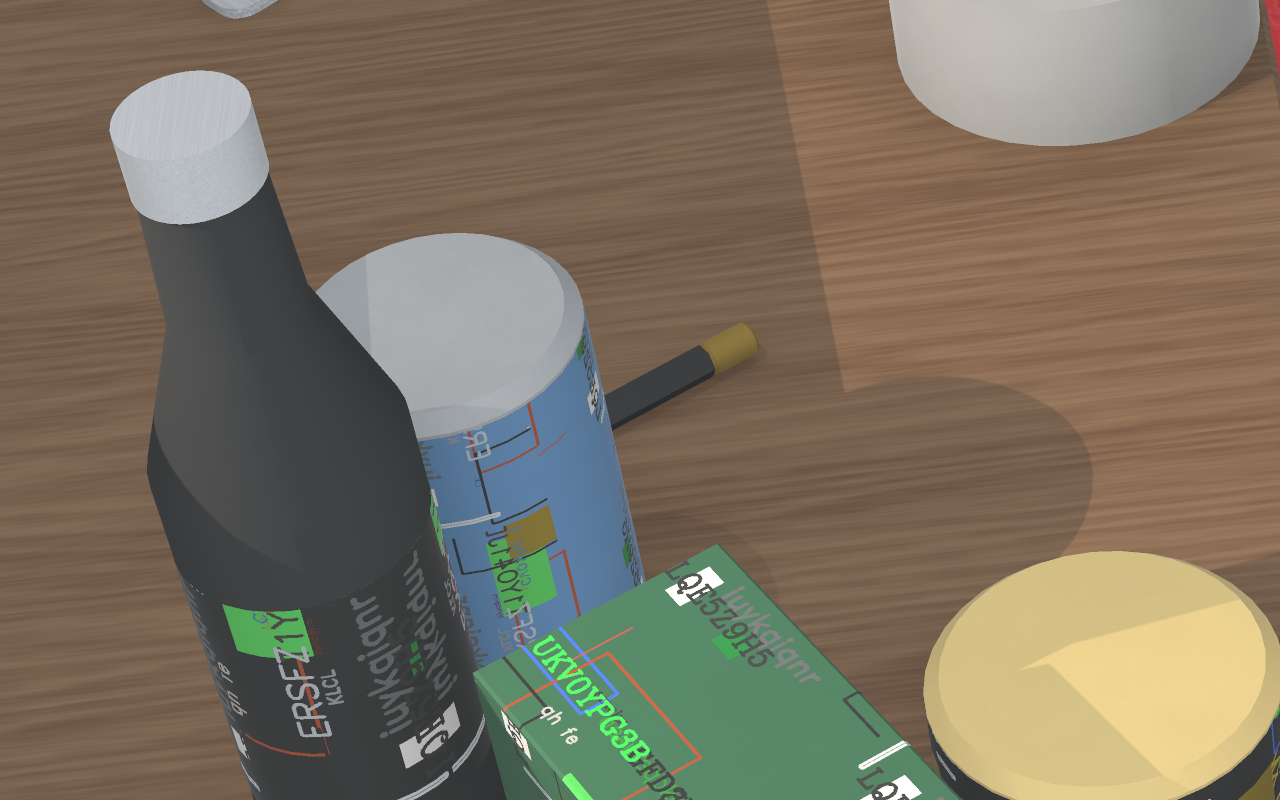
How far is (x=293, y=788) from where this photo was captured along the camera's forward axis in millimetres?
926

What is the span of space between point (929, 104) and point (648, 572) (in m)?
0.198

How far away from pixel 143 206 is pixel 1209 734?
27.6cm

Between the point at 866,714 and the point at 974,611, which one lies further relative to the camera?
the point at 974,611

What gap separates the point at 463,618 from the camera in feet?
3.049

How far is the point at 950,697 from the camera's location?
942mm

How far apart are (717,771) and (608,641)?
0.049 metres

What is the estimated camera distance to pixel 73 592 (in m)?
1.072

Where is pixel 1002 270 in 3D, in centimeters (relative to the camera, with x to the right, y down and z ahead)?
(10.0, -3.6, 110.9)

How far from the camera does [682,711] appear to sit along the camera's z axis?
2.840ft

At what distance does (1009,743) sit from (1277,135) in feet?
0.898

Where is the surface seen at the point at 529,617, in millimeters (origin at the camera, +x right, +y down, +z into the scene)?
(-27, 53, 975)

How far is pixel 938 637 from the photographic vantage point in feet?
3.303

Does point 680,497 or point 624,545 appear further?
point 680,497

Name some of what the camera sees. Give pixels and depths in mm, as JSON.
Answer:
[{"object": "bottle", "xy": [292, 484], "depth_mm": 864}]

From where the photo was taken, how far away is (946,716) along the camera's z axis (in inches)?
36.94

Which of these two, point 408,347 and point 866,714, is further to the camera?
point 408,347

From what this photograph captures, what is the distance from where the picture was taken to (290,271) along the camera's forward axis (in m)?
0.852
